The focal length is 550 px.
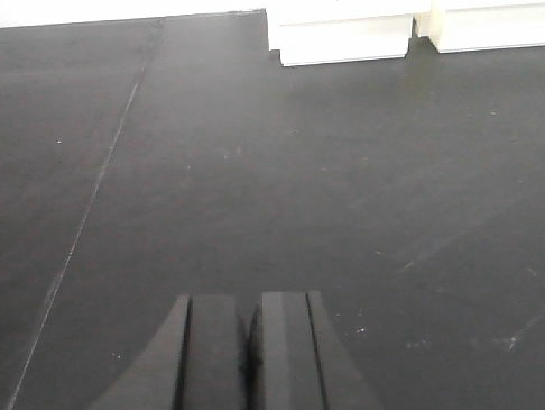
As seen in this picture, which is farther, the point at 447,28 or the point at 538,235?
the point at 447,28

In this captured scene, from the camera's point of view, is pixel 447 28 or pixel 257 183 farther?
pixel 447 28

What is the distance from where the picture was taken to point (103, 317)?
308mm

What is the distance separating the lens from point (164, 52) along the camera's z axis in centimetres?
63.3

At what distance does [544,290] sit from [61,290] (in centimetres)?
27.3

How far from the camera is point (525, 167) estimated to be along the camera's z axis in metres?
0.40

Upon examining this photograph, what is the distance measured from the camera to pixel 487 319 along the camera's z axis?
296 mm

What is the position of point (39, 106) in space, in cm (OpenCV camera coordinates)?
(-22.9, -9.7, 53.5)

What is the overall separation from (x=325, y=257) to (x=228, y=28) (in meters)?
0.44

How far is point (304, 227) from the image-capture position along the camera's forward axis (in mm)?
362

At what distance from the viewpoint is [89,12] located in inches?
29.12

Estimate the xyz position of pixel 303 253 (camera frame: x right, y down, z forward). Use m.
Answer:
(0.019, 0.030, 0.342)

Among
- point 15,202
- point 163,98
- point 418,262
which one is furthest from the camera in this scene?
point 163,98

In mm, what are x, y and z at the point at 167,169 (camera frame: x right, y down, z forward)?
(-82, -28, 428)

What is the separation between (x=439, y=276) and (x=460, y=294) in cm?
1.6

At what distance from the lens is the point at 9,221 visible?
38.3 cm

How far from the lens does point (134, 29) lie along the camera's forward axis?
703 mm

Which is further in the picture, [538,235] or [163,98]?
[163,98]

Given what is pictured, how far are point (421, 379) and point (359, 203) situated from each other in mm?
139

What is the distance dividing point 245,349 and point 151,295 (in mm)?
235

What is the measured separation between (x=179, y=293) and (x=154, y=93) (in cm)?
28.1

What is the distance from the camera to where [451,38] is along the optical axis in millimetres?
565

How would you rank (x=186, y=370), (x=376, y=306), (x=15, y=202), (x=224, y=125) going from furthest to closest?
(x=224, y=125), (x=15, y=202), (x=376, y=306), (x=186, y=370)
